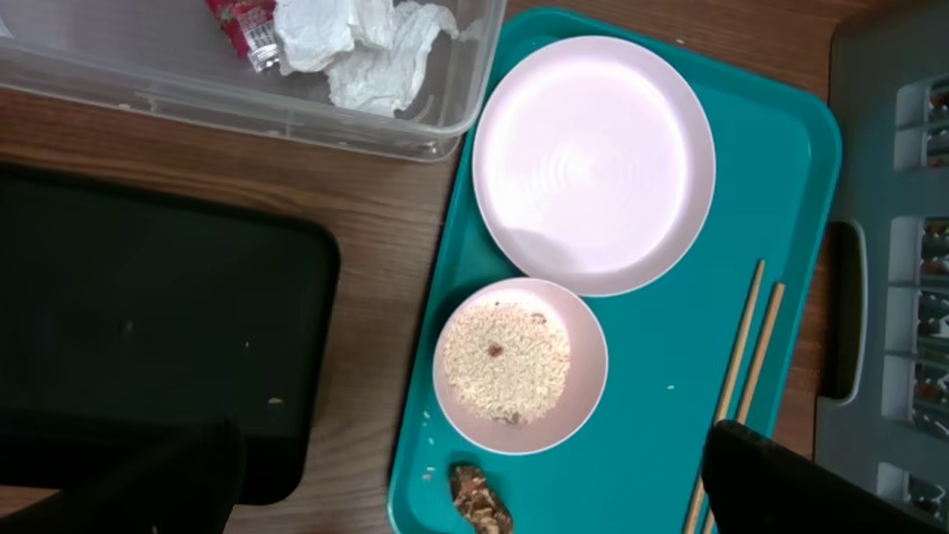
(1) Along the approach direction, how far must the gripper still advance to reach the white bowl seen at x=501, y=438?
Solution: 18 centimeters
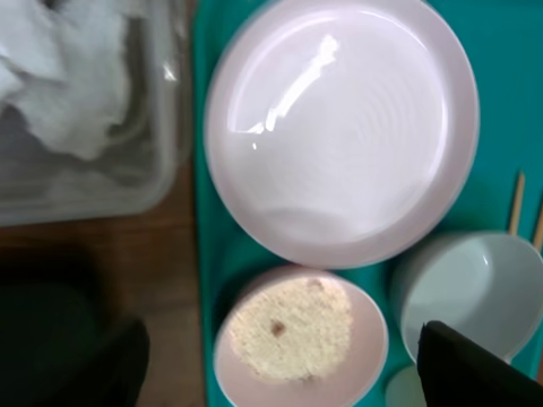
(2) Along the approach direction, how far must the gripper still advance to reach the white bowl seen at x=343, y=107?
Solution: 19 centimeters
